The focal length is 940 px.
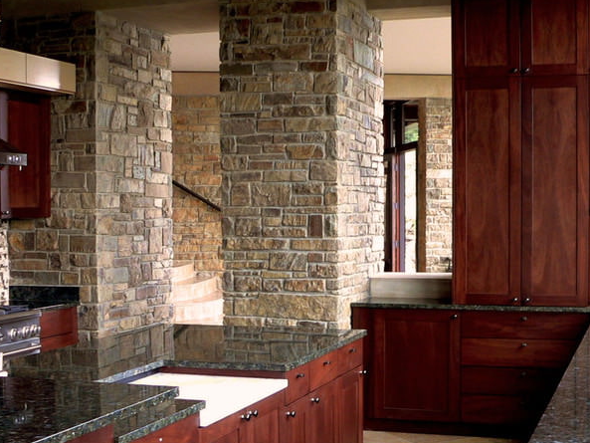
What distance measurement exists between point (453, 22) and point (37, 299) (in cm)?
333

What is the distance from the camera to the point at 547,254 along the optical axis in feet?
19.3

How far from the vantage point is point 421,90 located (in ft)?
36.9

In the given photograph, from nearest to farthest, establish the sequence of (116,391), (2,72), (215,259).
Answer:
1. (116,391)
2. (2,72)
3. (215,259)

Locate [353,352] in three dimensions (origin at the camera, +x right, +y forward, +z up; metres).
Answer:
(0.30, 4.77, -0.67)

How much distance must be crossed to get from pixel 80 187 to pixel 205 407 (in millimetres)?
3387

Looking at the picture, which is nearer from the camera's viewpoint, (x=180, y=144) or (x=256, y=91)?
(x=256, y=91)

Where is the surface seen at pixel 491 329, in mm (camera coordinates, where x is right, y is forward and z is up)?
(1265, 6024, -693)

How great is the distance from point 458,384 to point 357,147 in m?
1.71

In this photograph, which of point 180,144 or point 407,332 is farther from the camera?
point 180,144

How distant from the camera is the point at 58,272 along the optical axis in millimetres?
6408

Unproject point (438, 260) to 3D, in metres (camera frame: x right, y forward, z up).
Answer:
(1.82, 11.90, -0.49)

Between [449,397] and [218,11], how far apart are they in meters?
2.99

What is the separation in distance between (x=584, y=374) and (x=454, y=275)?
8.56 feet

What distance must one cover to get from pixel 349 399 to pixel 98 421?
233 centimetres

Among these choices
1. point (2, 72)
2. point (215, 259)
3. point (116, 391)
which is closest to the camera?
point (116, 391)

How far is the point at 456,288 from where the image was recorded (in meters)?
6.08

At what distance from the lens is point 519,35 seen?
233 inches

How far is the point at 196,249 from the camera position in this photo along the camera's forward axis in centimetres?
1106

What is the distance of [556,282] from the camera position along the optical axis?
587 cm

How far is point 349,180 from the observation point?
20.3ft

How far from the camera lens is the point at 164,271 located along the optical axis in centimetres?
701

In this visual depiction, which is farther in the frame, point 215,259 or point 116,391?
point 215,259
